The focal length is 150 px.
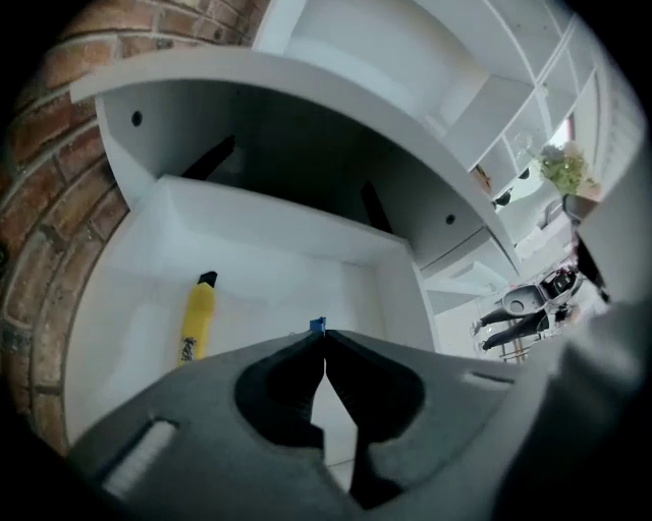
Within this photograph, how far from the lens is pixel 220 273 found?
0.17 metres

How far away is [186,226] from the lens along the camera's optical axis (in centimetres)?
16.5

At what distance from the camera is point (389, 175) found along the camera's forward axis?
1.036 ft

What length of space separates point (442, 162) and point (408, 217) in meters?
0.20

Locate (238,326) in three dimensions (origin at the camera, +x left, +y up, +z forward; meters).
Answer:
(0.093, -0.076, 0.147)

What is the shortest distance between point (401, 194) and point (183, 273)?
0.37 metres

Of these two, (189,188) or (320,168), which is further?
(320,168)

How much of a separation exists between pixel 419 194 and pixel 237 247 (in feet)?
0.99

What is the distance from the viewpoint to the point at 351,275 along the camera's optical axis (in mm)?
242

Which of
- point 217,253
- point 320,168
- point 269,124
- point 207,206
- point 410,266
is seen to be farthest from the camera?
point 320,168

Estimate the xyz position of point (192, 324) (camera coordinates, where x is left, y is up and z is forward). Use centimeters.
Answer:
(13.0, -6.7, 11.7)

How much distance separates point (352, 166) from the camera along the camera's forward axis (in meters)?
0.49

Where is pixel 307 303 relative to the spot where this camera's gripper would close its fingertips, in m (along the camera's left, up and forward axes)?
(0.030, -0.007, 0.082)

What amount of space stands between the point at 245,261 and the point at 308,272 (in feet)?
0.28

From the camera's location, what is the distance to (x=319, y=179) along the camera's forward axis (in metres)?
0.59

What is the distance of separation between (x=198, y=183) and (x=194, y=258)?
9.2 centimetres

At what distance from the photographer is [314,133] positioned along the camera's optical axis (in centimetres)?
44.3

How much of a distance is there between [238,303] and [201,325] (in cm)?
4.7

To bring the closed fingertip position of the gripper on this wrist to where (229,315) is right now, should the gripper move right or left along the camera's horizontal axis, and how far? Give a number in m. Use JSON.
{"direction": "left", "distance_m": 0.112}

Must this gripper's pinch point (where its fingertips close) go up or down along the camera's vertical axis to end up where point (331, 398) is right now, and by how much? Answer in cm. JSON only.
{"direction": "down", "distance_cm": 10.9}

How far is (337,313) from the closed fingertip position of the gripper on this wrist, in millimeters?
94

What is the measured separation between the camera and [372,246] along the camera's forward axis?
0.22 m

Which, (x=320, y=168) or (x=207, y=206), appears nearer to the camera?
(x=207, y=206)

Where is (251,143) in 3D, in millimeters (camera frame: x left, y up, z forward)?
(240, 370, 410)

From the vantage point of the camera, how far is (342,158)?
0.52m

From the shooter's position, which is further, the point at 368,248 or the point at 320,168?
the point at 320,168

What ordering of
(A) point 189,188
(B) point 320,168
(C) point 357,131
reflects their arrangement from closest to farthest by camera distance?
(A) point 189,188 < (C) point 357,131 < (B) point 320,168
